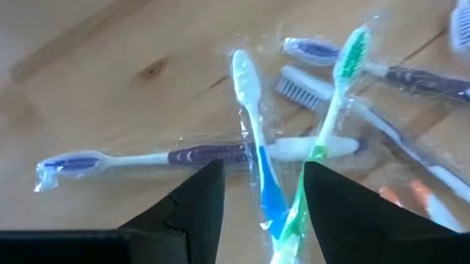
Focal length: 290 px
Query: Vertical misalignment, gripper frame, to the toothbrush at (347, 70): how much and which way in metres? Tell me briefly.
Result: 0.027 m up relative to the gripper axis.
Query: The toothbrush at (347, 70): how far in front of the fingers, along the direction the hand points in metres? Tell me briefly.
Result: 0.076 m ahead.
Query: How far should the hand move laterally to line up with the toothbrush at (347, 70) in metres? Tell me briefly.
Result: 0.055 m right, approximately.
